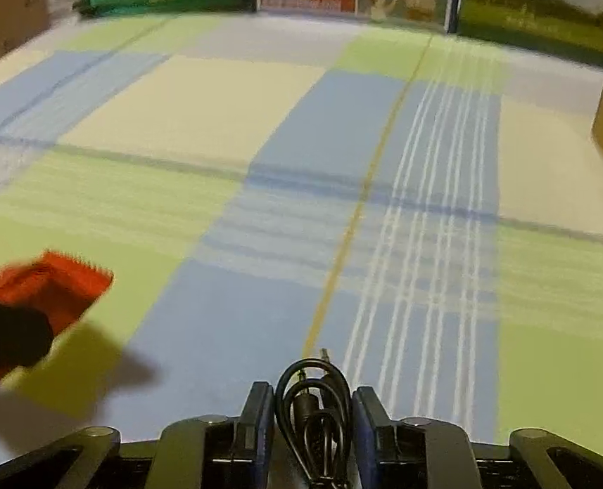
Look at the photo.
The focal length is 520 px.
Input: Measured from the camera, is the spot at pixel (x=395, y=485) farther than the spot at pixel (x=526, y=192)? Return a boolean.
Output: false
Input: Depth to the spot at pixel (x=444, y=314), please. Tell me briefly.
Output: It's roughly 21.8 cm from the lens.
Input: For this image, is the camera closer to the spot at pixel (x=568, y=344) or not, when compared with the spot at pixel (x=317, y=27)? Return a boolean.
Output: true
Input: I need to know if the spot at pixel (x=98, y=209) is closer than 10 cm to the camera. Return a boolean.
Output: false
